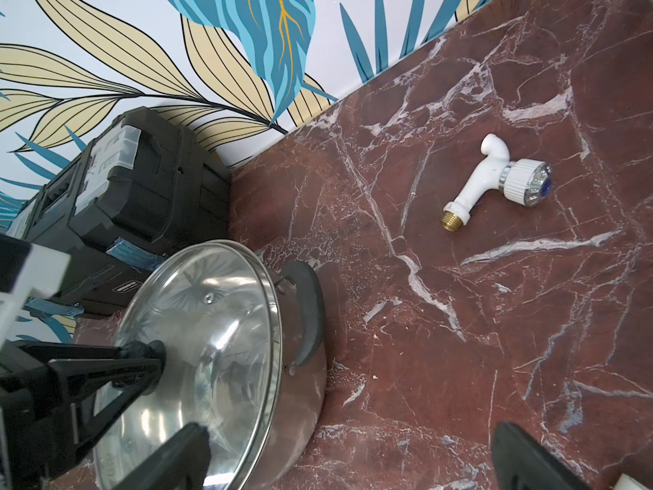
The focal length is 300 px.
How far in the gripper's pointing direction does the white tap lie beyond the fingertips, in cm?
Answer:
22cm
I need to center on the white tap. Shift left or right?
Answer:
Right
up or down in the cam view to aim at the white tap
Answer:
Up
